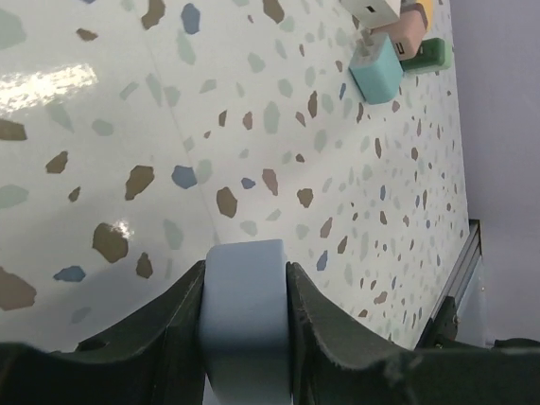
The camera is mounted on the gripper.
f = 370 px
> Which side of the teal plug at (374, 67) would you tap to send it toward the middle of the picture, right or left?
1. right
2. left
1
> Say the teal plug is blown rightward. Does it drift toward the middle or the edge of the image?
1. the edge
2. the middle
1
